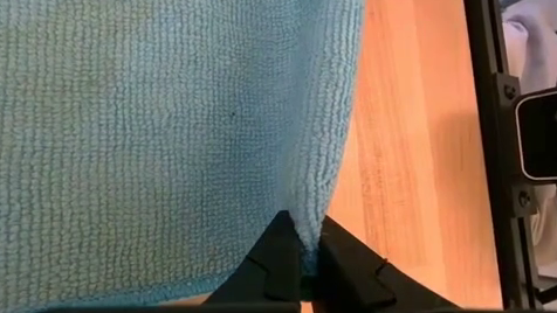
Input: Need to know the nearer one: the spot at (20, 290) or the spot at (197, 211). Answer in a sentence.
Output: Comparing the spot at (20, 290) with the spot at (197, 211), the nearer to the camera is the spot at (20, 290).
Input: From this vantage point, how far off is the spot at (551, 144)? Tell me briefly.
Output: The scene depth at the spot at (551, 144) is 190 millimetres.
Input: The spot at (98, 289) and the spot at (551, 144): distance? Answer in a sentence.
Output: The actual distance between the spot at (98, 289) and the spot at (551, 144) is close to 209 millimetres.
Input: Estimate the camera's range to the spot at (310, 271). Answer in a sentence.
Output: The range from the camera to the spot at (310, 271) is 85 millimetres.
Input: If I'm looking through this camera, how far away is the spot at (268, 146)? Tell me briefly.
Output: The scene depth at the spot at (268, 146) is 125 millimetres.
Input: Depth reading at the spot at (33, 130)? Answer in a sentence.
Output: From where the picture was taken, the spot at (33, 130) is about 95 millimetres away.
